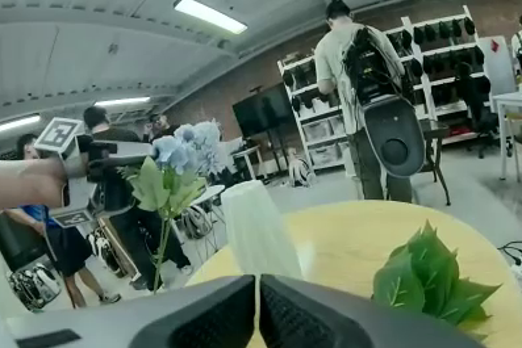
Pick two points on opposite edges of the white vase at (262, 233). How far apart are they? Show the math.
True span ≈ 6.4 cm
Edge pixels: (229, 248), (284, 225)
Span in pixels = √((284 - 229)² + (248 - 225)²) = 60 px
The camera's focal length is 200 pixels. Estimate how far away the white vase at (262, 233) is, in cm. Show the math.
Distance from the camera = focal length × true span / span in pixels = 200 × 6.4 / 60 = 21.3 cm
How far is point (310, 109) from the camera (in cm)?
297.3
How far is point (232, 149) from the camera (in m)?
3.839
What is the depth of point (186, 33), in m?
2.502
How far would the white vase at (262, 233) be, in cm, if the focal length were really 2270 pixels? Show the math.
Distance from the camera = focal length × true span / span in pixels = 2270 × 6.4 / 60 = 242.1 cm
